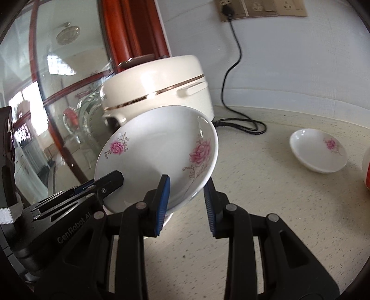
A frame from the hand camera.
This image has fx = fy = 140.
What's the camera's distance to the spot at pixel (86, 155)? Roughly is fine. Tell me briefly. 634 mm, roughly.
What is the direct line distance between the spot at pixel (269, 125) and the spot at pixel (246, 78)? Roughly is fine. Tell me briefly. Somewhere around 150 mm.
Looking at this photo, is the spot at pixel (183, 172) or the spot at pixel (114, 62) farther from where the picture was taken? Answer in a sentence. The spot at pixel (114, 62) sits farther back.
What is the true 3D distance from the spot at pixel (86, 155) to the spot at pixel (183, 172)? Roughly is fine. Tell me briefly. Just about 721 mm.
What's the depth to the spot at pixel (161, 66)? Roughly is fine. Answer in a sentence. The depth is 224 mm.
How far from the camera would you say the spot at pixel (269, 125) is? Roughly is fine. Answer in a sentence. The camera is 356 mm from the spot at pixel (269, 125).
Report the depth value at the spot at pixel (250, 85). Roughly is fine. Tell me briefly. Around 357 mm.
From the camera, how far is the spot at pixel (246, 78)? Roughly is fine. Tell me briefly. Looks like 351 mm.
